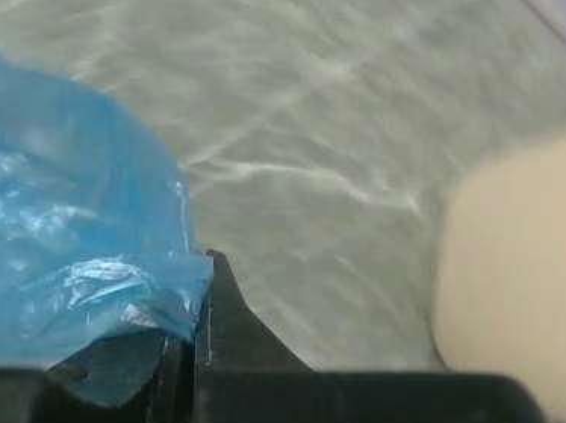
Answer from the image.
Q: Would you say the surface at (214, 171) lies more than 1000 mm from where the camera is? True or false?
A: false
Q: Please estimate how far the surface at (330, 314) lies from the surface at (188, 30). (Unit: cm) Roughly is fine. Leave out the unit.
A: 25
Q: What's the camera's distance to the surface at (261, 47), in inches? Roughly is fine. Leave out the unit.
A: 19
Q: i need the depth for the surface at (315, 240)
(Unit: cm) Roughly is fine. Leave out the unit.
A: 47
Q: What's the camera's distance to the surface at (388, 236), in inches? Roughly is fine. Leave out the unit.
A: 19
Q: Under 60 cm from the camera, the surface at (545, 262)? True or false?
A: true
